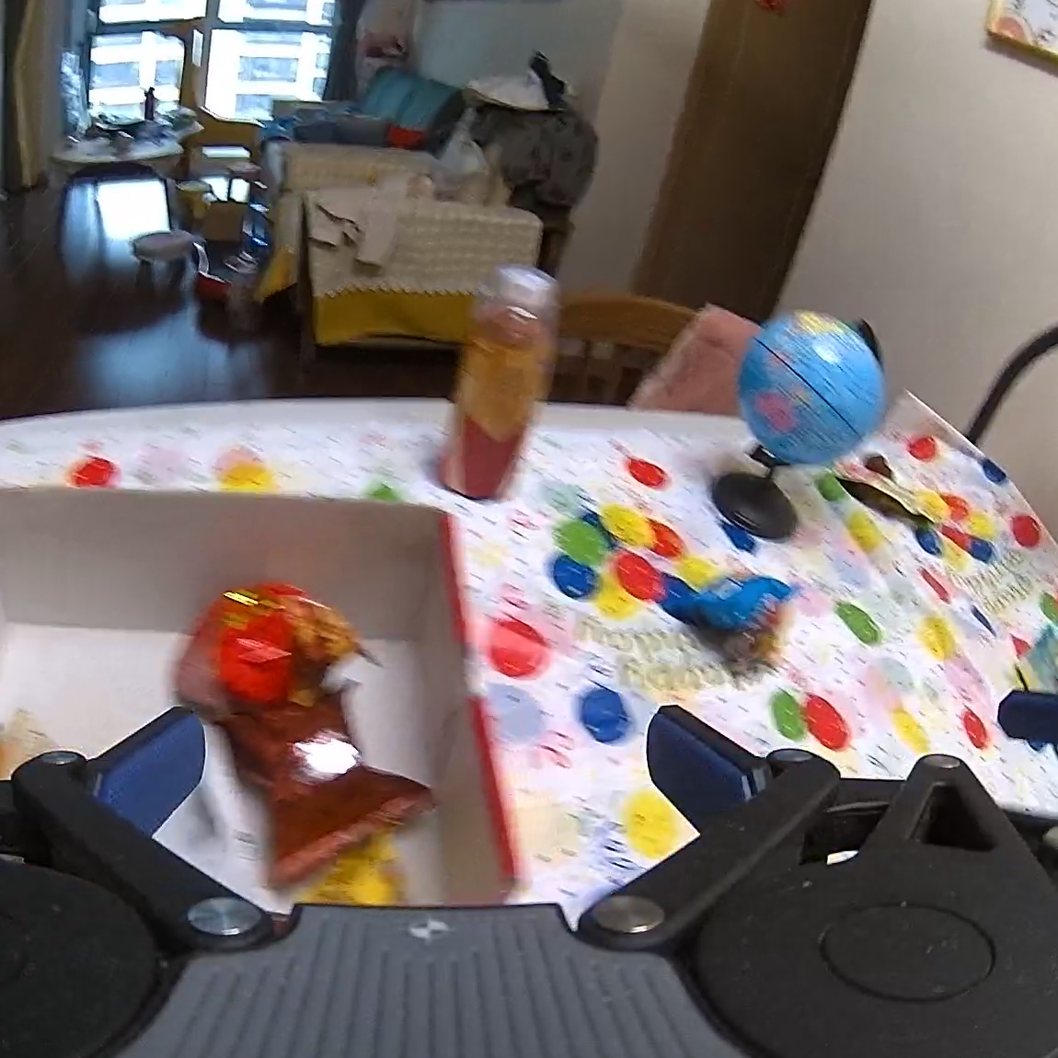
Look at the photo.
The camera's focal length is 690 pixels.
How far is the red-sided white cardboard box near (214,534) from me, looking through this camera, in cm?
roughly 37 cm
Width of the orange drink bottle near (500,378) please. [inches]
roughly 3 in
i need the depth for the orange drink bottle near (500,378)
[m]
roughly 0.49 m
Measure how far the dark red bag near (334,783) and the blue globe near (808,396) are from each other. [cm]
roughly 46 cm
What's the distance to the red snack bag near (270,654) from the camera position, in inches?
roughly 13 in
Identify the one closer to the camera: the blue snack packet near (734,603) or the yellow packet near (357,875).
the yellow packet
